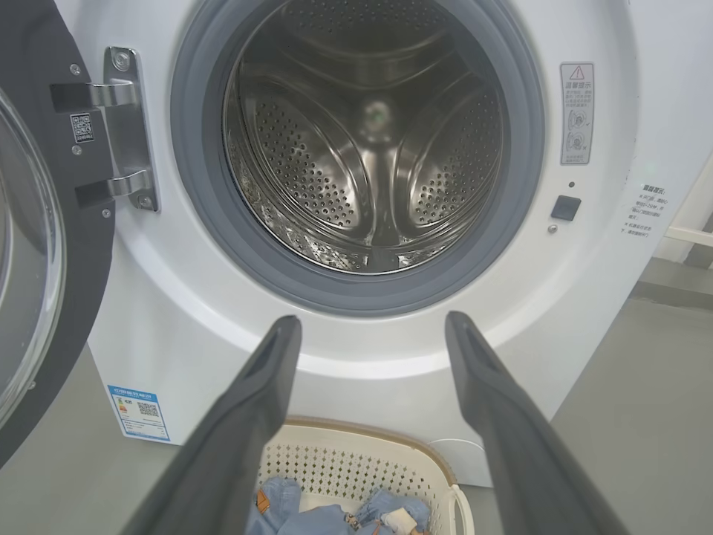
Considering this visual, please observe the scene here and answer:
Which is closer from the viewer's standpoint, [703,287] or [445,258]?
[445,258]

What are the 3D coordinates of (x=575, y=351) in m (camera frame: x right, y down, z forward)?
(0.238, 0.091, 0.374)

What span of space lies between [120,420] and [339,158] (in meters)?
0.508

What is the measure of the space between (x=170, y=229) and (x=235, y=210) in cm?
6.3

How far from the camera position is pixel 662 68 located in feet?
0.771

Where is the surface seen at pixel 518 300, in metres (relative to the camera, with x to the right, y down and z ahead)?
(0.167, 0.035, 0.363)

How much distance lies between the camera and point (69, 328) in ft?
0.979

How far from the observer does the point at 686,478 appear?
1.831 ft

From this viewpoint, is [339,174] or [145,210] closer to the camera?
[145,210]

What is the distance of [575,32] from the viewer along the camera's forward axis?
0.243 m

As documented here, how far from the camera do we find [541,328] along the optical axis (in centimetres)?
36.2

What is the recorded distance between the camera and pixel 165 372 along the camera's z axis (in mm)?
442

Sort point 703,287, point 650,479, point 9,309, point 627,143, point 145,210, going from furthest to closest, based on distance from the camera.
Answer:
point 703,287 → point 650,479 → point 145,210 → point 627,143 → point 9,309

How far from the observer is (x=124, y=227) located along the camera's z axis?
1.164 feet

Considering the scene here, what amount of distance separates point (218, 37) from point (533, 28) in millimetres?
234

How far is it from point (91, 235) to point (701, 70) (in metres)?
0.479

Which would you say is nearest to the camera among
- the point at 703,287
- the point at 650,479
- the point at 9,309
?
the point at 9,309

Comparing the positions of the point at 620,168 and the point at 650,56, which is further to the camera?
the point at 620,168

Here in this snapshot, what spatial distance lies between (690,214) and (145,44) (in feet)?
4.962

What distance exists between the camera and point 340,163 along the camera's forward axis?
63.7 centimetres

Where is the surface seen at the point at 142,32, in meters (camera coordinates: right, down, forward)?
(-0.162, -0.179, 0.274)

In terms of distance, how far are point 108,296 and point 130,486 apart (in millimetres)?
283

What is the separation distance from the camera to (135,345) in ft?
1.390
